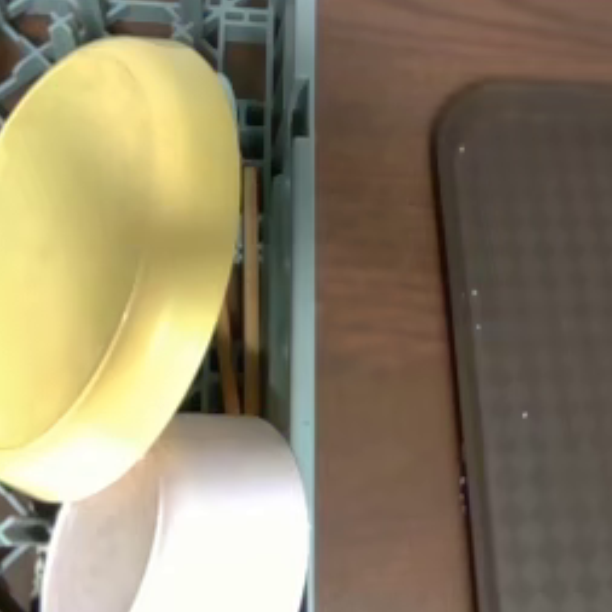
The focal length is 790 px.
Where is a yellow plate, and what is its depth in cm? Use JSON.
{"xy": [90, 264], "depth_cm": 26.7}
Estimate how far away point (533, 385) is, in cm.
41.5
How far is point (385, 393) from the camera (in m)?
0.404
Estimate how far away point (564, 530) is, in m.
0.392
